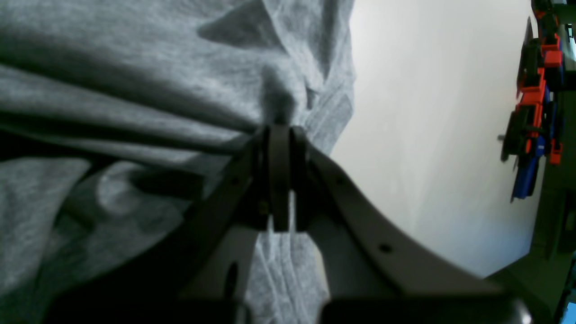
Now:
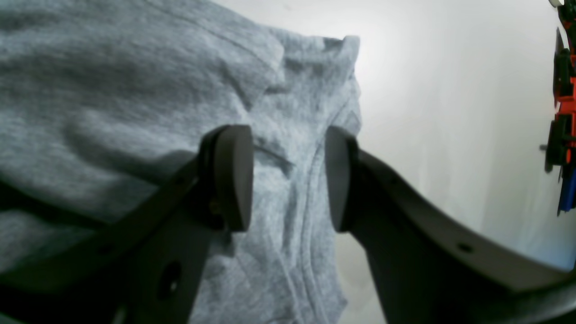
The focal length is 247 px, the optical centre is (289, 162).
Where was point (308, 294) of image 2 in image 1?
[288, 289]
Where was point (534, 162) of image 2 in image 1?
[490, 151]
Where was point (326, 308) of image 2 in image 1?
[306, 301]
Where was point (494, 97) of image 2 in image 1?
[467, 87]
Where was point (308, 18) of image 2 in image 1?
out of view
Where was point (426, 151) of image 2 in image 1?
[405, 138]
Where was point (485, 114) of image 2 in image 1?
[458, 103]
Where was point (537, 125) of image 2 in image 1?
[498, 116]
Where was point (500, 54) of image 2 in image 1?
[475, 44]
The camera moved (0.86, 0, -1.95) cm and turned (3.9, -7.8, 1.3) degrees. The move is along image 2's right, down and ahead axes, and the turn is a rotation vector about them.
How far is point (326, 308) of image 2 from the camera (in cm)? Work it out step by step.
Same point in image 1: (306, 301)
Lens distortion: small
Without the rotation = (306, 301) rotated by (-3.9, 7.8, -1.3) degrees = (345, 326)
Disparity in x = 345 - 326 = 19 px
Pixels from centre = 345 - 289 = 56 px
Depth = (focal length × move right - pixels from centre × move ahead) / disparity = (247 × 0.86 - 56 × (-1.95)) / 19 = (212.42 - (-109.2)) / 19 = 321.62 / 19 = 16.9 cm
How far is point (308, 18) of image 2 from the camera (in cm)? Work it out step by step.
Same point in image 1: out of view, so can't triangulate
Depth by eye ≈ 16.7 cm
